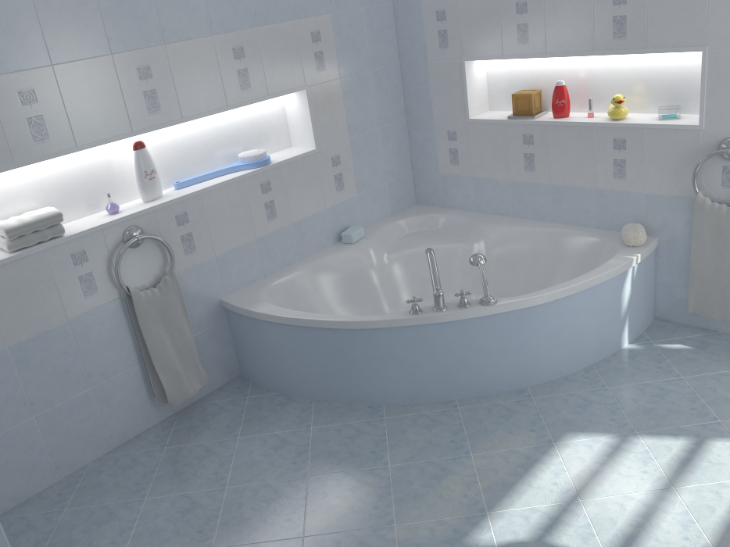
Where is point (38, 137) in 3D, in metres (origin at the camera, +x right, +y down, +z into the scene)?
(-1.27, -0.53, 2.70)

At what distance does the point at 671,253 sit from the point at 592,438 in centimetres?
114

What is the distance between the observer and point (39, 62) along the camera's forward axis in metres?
2.66

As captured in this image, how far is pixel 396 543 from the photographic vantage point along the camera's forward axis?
2.41 m

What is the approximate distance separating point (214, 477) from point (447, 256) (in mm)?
1793

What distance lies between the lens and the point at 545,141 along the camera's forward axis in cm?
363

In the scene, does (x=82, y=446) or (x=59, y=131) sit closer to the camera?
(x=59, y=131)

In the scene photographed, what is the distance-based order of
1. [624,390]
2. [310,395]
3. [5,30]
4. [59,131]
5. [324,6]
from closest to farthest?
[5,30]
[59,131]
[624,390]
[310,395]
[324,6]

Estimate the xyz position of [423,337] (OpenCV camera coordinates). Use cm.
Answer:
(25, 28, 303)

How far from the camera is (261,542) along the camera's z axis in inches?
98.5

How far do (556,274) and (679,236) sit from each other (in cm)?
65

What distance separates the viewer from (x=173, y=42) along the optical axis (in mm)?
3043

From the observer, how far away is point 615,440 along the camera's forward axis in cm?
274

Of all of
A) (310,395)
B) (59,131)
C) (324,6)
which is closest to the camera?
(59,131)

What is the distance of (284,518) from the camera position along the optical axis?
2597mm

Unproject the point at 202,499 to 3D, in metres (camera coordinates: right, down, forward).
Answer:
(-0.64, 0.90, 2.76)

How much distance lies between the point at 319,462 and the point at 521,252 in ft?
5.43

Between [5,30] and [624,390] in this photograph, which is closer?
[5,30]

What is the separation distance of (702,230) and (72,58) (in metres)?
2.82

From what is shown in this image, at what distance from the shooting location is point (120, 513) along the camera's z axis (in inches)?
109

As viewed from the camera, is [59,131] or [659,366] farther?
[659,366]

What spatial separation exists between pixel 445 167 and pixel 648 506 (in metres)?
2.33

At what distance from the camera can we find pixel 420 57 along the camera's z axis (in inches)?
157
